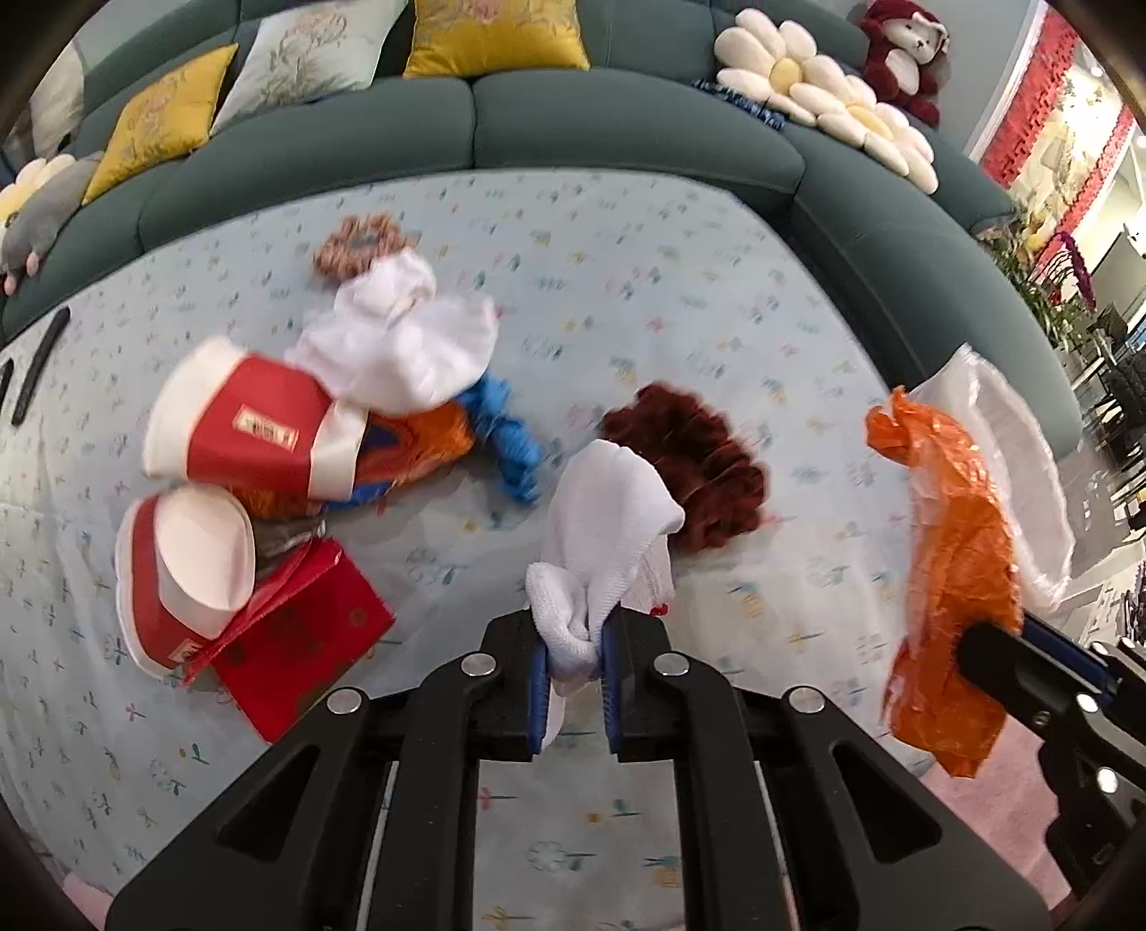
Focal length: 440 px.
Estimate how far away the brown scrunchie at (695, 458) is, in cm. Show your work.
True span ≈ 8.2 cm
Edges: (642, 388), (737, 536)
Apparent span = √((737 − 642)² + (536 − 388)²) = 176 px
Depth = focal length × true span ÷ apparent span = 440 × 8.2 ÷ 176 = 20.5 cm
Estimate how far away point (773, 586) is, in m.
0.193
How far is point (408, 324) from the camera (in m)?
0.155
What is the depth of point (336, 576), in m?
0.159
